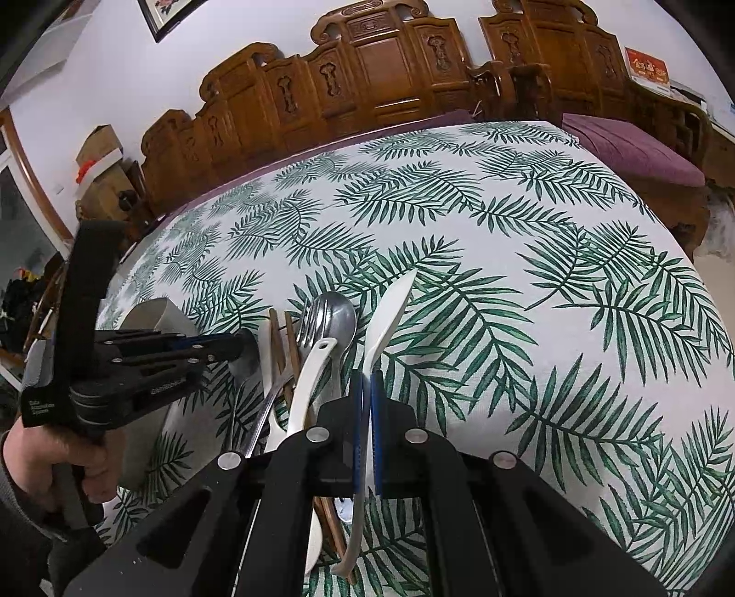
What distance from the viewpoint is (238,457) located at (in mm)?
67

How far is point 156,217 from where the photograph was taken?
1.56 metres

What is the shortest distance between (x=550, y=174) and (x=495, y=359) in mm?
280

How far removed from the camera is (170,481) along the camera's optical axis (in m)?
0.16

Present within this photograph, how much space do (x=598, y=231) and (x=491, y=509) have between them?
0.27 meters

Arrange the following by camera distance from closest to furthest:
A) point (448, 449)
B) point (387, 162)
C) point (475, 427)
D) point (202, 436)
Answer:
point (448, 449) → point (475, 427) → point (202, 436) → point (387, 162)

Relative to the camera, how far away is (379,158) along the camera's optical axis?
44.7 cm

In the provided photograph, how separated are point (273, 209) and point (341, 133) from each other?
0.89 metres

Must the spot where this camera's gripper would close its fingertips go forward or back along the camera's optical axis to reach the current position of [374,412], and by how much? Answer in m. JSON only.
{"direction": "back", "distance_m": 0.035}

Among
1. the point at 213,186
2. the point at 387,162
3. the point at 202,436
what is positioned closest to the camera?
the point at 202,436

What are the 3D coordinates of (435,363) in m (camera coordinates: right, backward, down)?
(0.044, -0.175, 0.035)

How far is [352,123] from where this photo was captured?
104.3 centimetres

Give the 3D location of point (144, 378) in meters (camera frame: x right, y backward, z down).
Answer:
(-0.111, -0.107, 0.034)

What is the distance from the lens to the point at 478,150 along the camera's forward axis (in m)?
0.37

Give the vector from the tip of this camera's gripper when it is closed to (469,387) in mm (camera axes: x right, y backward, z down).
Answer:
(61, -28, 10)

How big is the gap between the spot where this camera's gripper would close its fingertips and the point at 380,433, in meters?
0.05

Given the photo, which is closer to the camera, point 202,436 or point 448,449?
point 448,449

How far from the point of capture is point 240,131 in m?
1.15

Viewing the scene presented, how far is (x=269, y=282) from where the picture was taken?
294 millimetres

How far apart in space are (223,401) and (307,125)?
1.29m

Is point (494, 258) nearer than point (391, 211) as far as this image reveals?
Yes

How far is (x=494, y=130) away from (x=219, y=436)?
0.62 meters

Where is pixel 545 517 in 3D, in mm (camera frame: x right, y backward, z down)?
(43, -44, 50)

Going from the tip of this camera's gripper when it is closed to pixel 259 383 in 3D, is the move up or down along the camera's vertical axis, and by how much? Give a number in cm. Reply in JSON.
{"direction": "down", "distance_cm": 2.2}

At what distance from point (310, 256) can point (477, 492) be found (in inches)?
10.88

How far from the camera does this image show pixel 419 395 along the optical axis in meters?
0.16

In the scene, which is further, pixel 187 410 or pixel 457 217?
pixel 457 217
